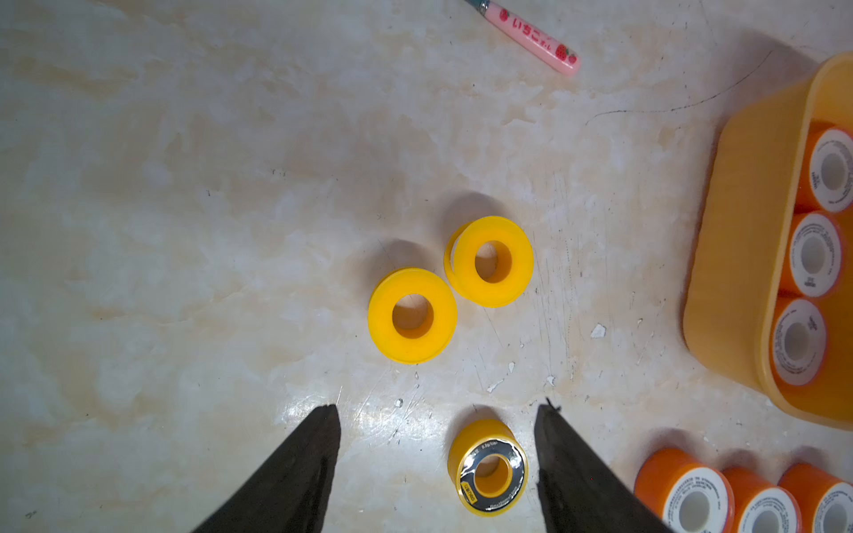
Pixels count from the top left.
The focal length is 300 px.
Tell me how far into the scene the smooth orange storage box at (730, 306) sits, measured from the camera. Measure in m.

~0.217 meters

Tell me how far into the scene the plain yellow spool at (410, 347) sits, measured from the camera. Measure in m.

~0.188 meters

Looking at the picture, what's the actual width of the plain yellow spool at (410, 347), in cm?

~5.7 centimeters

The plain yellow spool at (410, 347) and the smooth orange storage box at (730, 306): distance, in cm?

~23.3 centimeters

